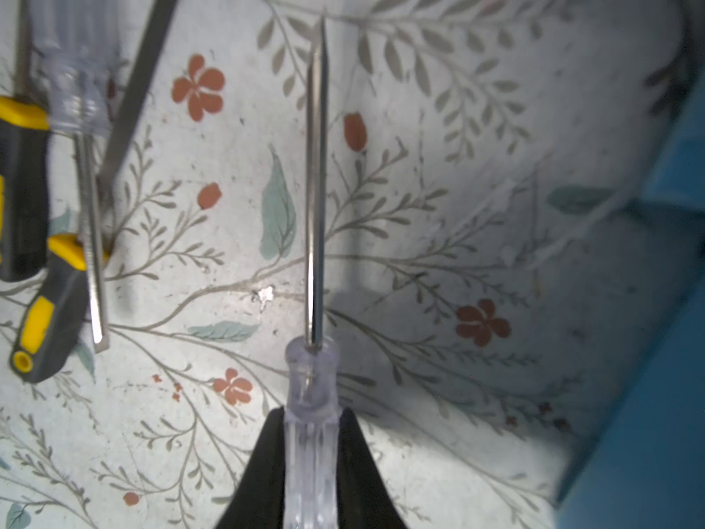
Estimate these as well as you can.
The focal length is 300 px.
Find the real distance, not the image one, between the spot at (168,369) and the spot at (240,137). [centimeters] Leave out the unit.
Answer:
8.8
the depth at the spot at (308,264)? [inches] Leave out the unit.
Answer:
3.6
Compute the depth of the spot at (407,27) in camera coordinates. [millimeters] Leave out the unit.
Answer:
74
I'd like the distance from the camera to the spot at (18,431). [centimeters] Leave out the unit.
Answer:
13.2
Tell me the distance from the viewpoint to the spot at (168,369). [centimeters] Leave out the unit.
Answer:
11.0
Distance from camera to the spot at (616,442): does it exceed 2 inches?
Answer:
Yes.
